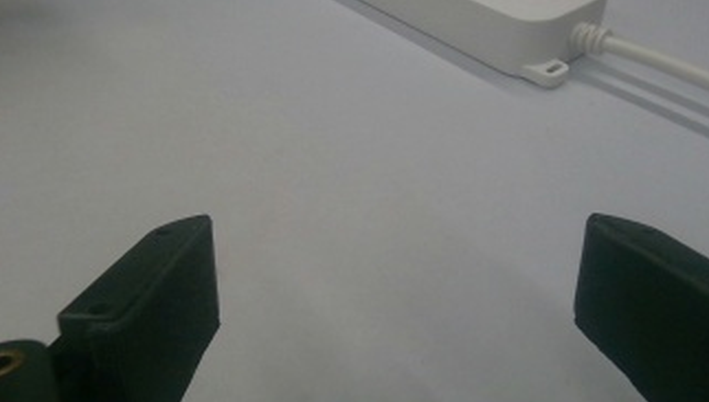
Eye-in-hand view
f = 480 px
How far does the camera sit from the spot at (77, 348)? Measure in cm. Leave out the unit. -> 6.1
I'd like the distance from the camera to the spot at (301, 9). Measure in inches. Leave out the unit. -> 12.8
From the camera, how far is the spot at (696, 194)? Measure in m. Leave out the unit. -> 0.184
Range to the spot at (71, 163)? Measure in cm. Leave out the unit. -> 22.1
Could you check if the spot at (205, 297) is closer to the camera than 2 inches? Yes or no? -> no
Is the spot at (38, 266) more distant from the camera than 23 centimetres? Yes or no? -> no
